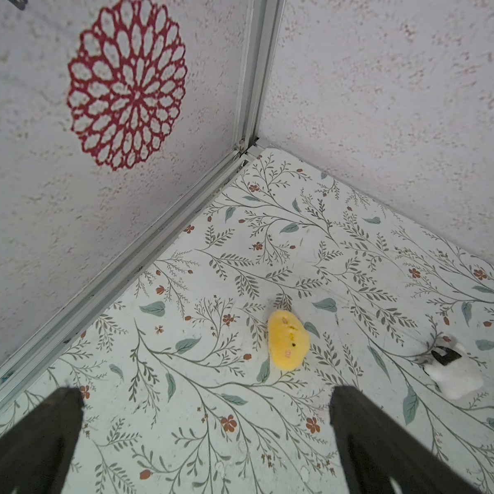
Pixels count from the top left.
how wide is the small yellow toy at (x=288, y=336), more than 30 millimeters?
a) Yes b) No
a)
Quick check: how far is the small yellow toy at (x=288, y=336) from the small white toy at (x=450, y=367)?
a) 179 millimeters b) 102 millimeters c) 314 millimeters
a)
depth of the small white toy at (x=450, y=367)
a) 303 millimeters b) 98 millimeters c) 173 millimeters
a)
